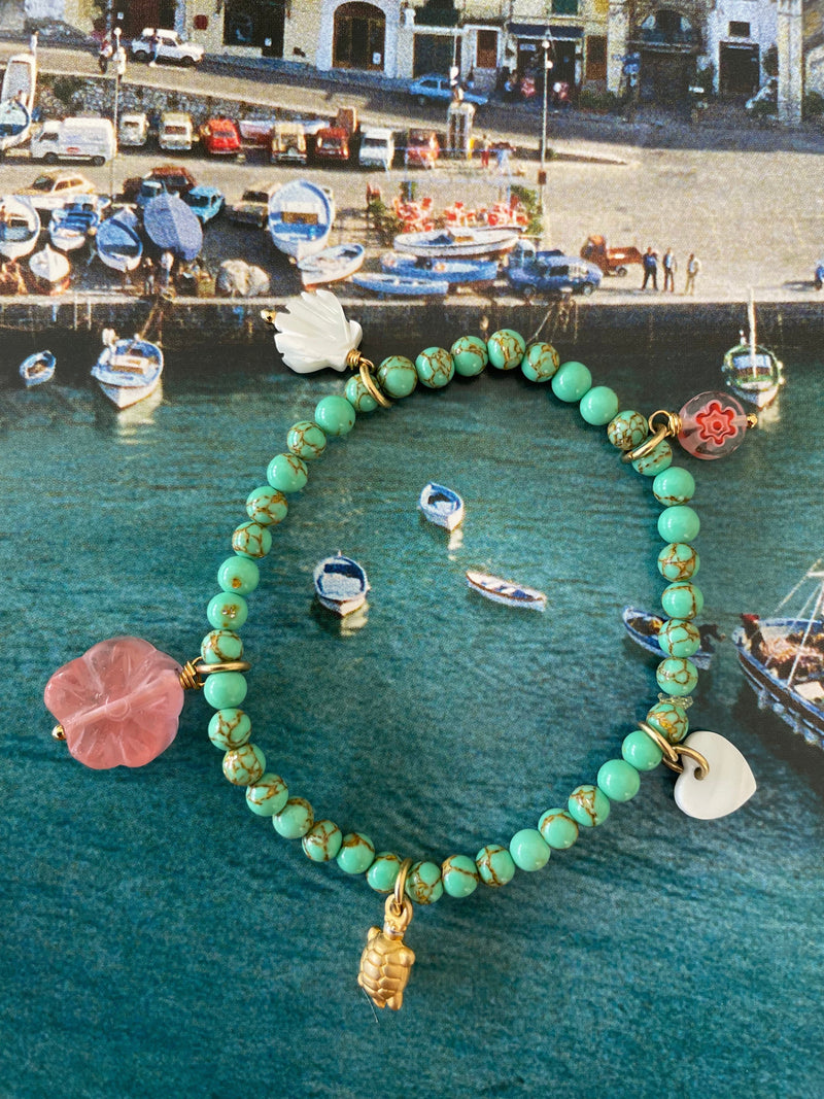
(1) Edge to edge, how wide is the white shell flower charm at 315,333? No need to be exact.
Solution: 1 centimeter.
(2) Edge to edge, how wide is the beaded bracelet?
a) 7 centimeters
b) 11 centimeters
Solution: a)
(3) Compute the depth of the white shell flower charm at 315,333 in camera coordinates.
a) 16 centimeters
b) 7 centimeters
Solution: a)
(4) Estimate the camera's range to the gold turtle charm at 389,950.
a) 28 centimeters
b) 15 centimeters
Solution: b)
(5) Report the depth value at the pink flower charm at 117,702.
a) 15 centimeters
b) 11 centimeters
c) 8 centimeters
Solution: a)
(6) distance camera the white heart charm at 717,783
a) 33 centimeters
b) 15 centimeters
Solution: b)
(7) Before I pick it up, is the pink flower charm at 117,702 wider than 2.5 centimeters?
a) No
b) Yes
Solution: a)
